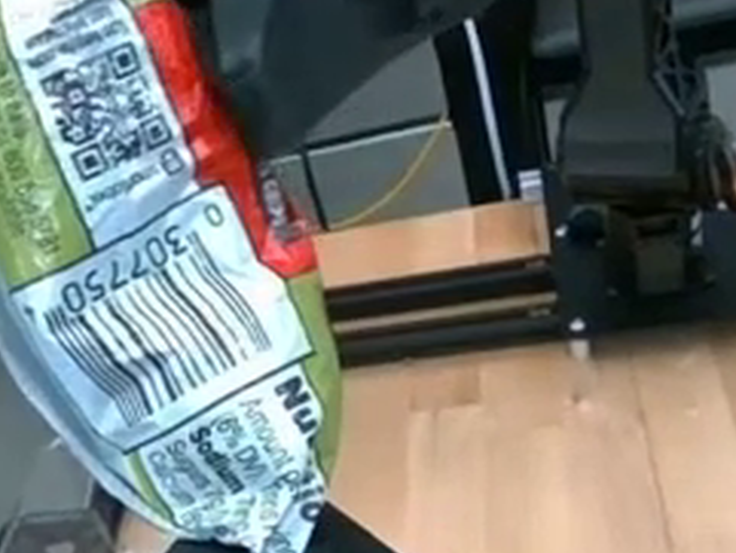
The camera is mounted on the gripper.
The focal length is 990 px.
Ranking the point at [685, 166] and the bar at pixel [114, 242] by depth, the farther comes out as the point at [685, 166].
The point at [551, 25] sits 951 millimetres from the camera.
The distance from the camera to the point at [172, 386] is 104 millimetres.
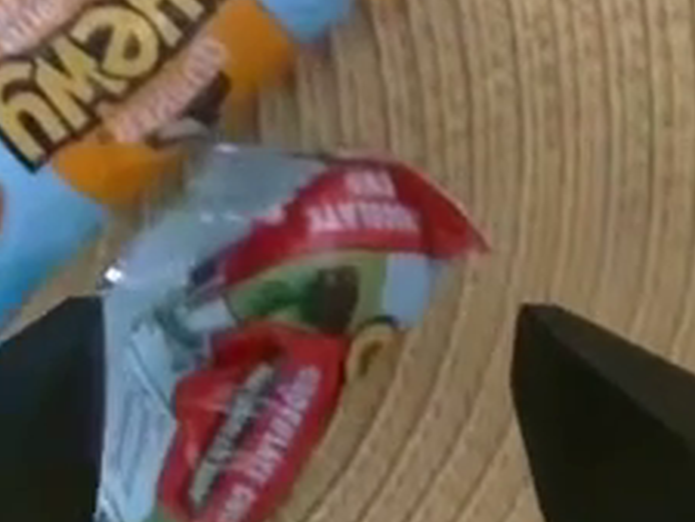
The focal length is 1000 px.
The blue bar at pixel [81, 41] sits 107 millimetres from the camera.
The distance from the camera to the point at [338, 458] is 128 millimetres.
